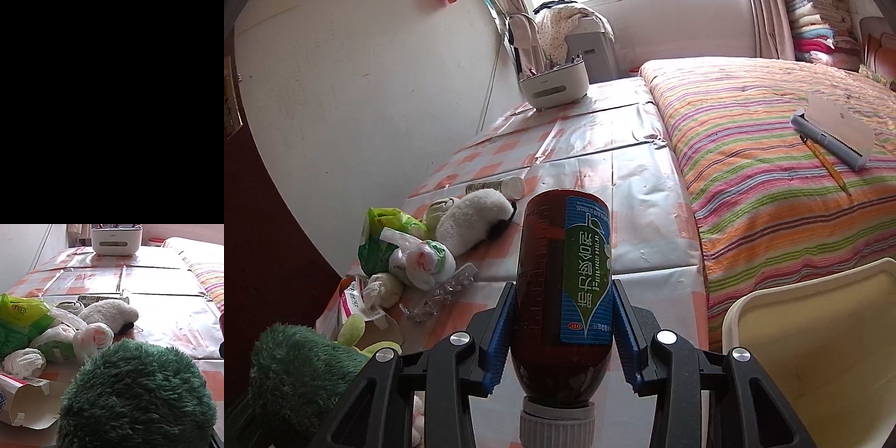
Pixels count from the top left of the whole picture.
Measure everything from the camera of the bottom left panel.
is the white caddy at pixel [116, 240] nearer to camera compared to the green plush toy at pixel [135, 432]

no

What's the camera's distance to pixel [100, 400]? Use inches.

about 3.2 inches

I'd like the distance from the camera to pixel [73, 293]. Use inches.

about 20.5 inches

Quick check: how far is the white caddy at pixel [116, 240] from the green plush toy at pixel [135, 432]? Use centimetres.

about 83.7 centimetres

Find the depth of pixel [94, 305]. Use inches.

about 13.6 inches

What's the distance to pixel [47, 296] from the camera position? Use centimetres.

about 52.2 centimetres

